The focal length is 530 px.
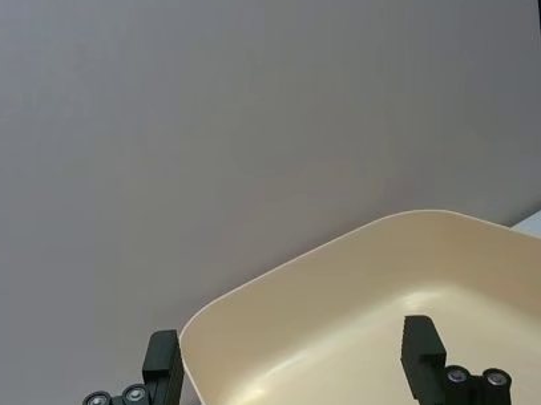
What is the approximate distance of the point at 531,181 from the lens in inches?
21.70

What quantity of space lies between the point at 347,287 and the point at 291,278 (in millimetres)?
54

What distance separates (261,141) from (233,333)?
0.14 meters

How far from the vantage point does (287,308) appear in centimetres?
40.0

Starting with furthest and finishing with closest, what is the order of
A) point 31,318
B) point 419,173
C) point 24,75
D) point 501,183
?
point 501,183 → point 419,173 → point 31,318 → point 24,75

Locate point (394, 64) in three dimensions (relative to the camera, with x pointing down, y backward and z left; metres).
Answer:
(-0.111, -0.433, -0.100)

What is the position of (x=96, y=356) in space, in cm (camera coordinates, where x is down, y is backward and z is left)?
(10.8, -35.6, 12.2)

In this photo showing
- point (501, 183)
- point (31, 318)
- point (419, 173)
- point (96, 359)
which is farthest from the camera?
point (501, 183)

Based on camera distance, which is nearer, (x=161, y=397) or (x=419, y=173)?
(x=161, y=397)

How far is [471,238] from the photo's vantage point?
0.40 meters

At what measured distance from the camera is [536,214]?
0.53m

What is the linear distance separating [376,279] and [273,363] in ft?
0.38

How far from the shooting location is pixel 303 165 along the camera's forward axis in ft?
1.34

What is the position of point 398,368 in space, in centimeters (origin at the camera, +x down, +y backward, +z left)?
(11.8, -36.5, -9.1)

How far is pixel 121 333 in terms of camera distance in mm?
362

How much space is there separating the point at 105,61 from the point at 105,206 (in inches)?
3.53

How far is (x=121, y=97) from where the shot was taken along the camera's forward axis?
1.086 ft

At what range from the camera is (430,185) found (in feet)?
1.58

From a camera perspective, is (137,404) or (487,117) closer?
(137,404)

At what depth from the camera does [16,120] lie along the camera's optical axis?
0.30m

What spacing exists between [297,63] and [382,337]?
0.22m

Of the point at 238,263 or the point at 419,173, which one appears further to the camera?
the point at 419,173

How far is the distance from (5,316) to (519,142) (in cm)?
48.2
